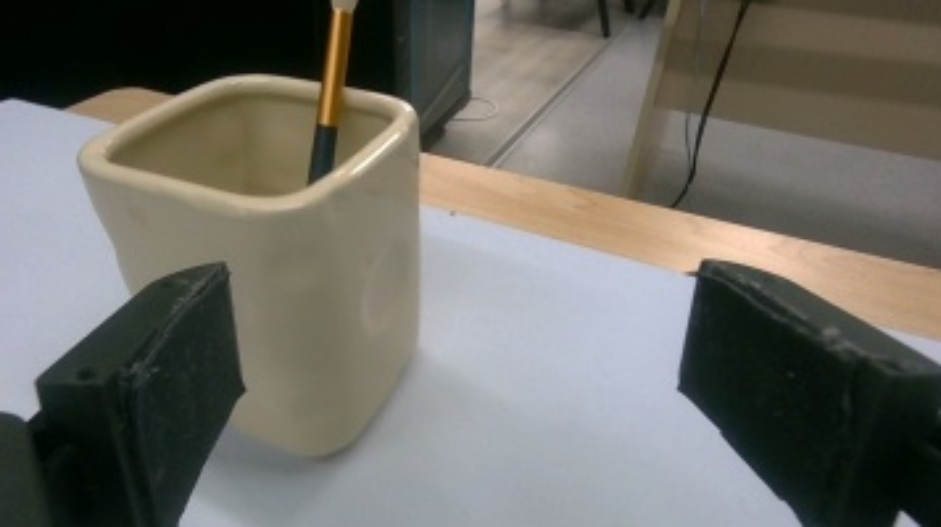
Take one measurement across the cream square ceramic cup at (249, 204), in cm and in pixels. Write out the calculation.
Real span ~ 12.7 cm
Edges: (249, 77), (249, 433)
Span in the image = 433 - 77 = 356 px
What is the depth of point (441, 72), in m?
1.864
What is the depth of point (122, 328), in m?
0.075
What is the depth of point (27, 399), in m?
0.232
